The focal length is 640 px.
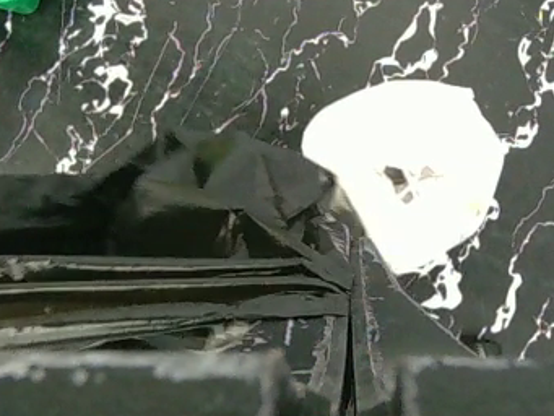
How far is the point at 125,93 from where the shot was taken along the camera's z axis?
518mm

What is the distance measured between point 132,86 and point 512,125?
0.318 m

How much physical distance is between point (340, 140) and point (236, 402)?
1.294 ft

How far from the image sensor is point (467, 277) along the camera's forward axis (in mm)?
516

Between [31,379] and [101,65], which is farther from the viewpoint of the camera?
[101,65]

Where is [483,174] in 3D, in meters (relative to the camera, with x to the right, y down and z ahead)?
(0.143, -0.023, 0.427)

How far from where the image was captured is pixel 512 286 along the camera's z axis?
51.7 centimetres

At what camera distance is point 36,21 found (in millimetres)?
519

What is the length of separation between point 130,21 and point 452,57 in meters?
0.269

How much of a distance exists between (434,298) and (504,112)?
17.0 centimetres

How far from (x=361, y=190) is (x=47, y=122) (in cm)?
25.4

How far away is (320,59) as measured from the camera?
52.5cm

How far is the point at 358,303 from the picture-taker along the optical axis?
3.99 inches

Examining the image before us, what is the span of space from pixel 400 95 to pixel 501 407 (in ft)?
1.309

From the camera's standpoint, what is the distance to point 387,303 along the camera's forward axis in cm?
10.0

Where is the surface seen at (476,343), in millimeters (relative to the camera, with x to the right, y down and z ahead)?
(164, 111, 511)

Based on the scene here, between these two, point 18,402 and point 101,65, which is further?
point 101,65

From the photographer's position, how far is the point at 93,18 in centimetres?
52.1

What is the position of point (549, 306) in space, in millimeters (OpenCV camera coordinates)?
(230, 83, 516)

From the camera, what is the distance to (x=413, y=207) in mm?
429
